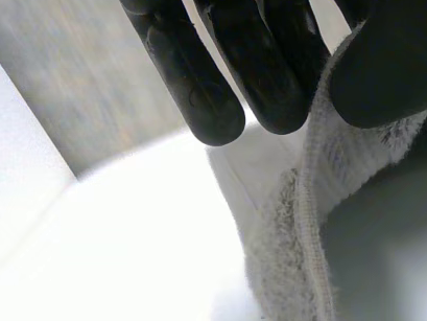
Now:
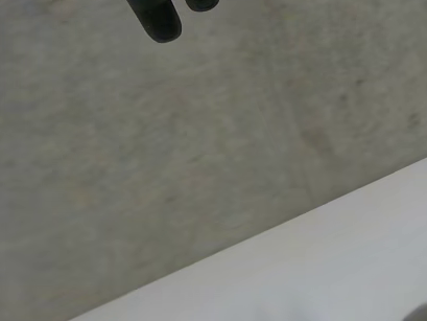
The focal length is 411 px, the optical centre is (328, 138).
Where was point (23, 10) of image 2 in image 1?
out of view
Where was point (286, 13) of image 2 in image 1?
out of view
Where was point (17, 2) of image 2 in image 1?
out of view
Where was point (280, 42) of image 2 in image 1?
out of view
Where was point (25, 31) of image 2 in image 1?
out of view
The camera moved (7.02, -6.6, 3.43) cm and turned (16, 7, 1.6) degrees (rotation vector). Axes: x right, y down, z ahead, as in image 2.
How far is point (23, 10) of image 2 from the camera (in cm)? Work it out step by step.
Match in image 1: out of view, so can't triangulate
Estimated depth: about 51.9 cm
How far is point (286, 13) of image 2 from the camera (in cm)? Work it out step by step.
Match in image 1: out of view, so can't triangulate
Estimated depth: about 64.0 cm
